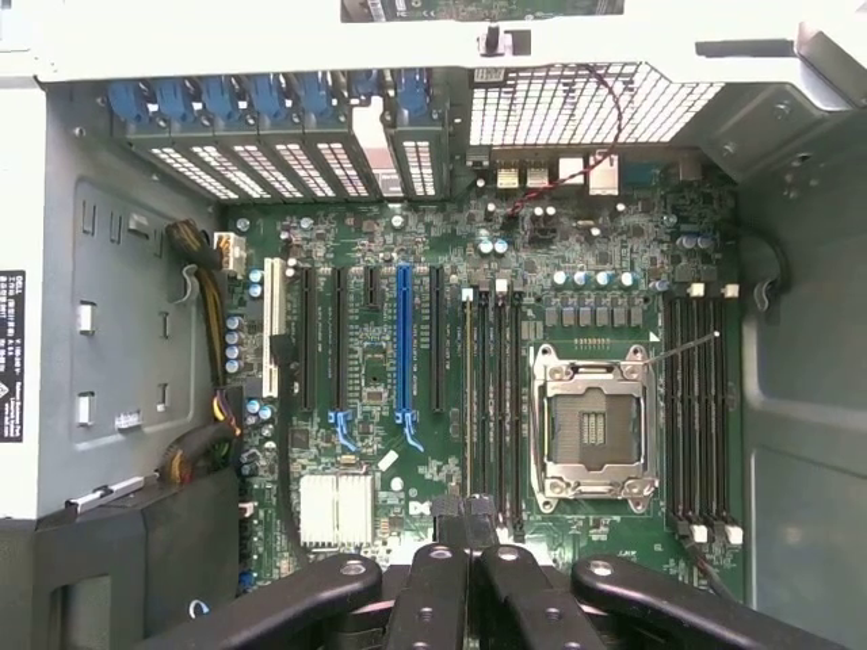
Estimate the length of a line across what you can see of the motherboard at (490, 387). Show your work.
Actual size ≈ 30.5 cm
Edge pixels: (246, 393), (738, 382)
Size in the image = √((738 − 246)² + (393 − 382)²) = 492 px
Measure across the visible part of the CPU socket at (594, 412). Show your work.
Actual size ≈ 8.3 cm
Edge pixels: (594, 360), (594, 497)
Size in the image = 497 − 360 = 137 px
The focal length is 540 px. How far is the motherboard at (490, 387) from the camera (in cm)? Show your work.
Depth = focal length × actual size ÷ size in the image = 540 × 30.5 ÷ 492 = 33.5 cm
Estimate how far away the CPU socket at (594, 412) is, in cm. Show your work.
Depth = focal length × actual size ÷ size in the image = 540 × 8.3 ÷ 137 = 32.7 cm
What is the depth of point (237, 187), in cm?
31.1
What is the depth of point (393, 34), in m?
0.19
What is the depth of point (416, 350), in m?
0.34
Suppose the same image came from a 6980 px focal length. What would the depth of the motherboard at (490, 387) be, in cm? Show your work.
Depth = focal length × actual size ÷ size in the image = 6980 × 30.5 ÷ 492 = 432.7 cm
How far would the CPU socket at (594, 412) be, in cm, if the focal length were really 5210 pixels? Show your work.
Depth = focal length × actual size ÷ size in the image = 5210 × 8.3 ÷ 137 = 315.6 cm
